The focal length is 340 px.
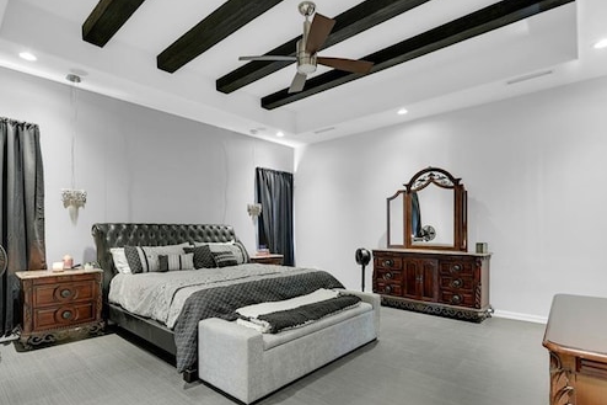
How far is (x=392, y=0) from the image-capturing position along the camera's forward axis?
121 inches

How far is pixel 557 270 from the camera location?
4.23 meters

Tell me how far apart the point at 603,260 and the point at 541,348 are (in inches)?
58.7

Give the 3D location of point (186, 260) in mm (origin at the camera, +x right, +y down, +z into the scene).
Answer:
(-1528, 761, 4275)

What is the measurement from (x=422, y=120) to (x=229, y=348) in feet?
15.1

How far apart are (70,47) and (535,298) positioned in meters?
6.17

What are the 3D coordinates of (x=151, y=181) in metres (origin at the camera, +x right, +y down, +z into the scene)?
(-2.21, -0.29, 4.86)

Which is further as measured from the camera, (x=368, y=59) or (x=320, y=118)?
(x=320, y=118)

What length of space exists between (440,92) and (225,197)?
3.67 metres

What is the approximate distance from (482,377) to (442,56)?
141 inches

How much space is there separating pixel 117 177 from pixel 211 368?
10.4ft

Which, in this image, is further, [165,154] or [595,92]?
[165,154]

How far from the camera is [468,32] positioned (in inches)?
141

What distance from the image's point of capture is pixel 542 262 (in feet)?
14.2

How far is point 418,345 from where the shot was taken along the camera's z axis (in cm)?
344

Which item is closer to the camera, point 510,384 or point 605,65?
point 510,384

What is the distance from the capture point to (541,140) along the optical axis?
445 centimetres

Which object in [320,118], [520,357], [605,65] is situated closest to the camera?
[520,357]

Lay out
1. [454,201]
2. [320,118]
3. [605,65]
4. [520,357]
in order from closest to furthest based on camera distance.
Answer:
[520,357], [605,65], [454,201], [320,118]

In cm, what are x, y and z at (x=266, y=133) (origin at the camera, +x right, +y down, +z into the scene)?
(-70, -124, 629)

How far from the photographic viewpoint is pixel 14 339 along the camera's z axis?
11.2 feet

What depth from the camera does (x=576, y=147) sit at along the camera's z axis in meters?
4.21

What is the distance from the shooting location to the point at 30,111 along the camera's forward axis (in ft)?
12.6
